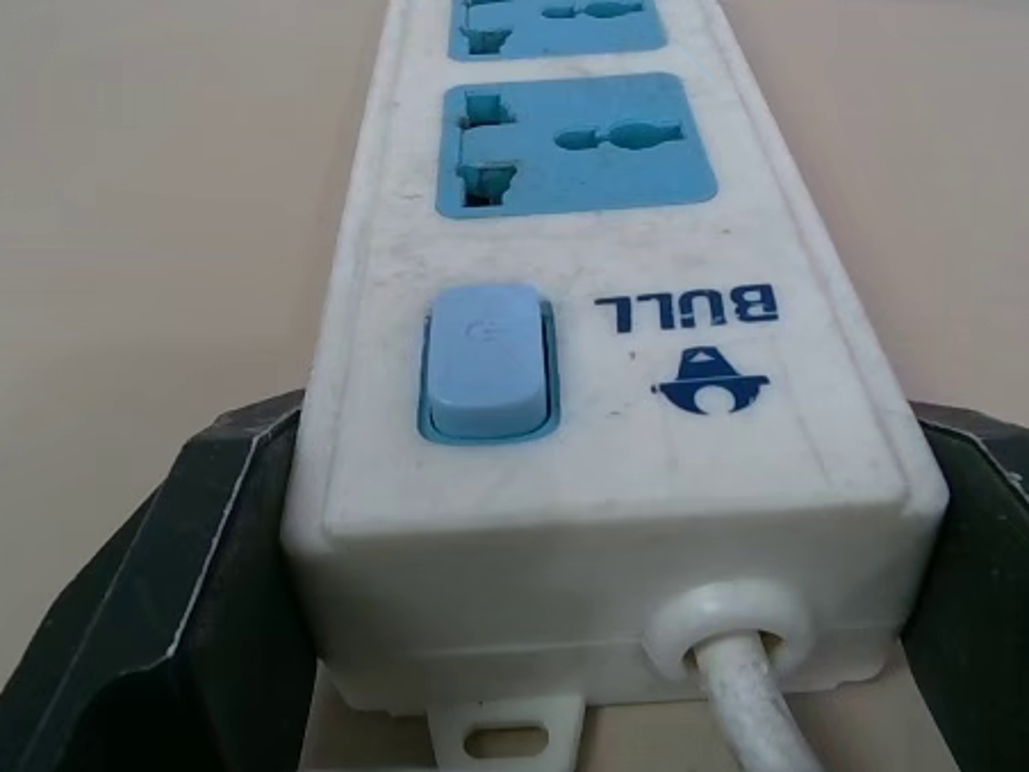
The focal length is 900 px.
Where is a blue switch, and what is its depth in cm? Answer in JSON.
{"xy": [483, 388], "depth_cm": 7.8}
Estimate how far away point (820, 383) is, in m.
0.080
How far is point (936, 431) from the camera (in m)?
0.078
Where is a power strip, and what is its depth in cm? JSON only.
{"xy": [611, 438], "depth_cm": 7.7}
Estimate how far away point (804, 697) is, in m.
0.094
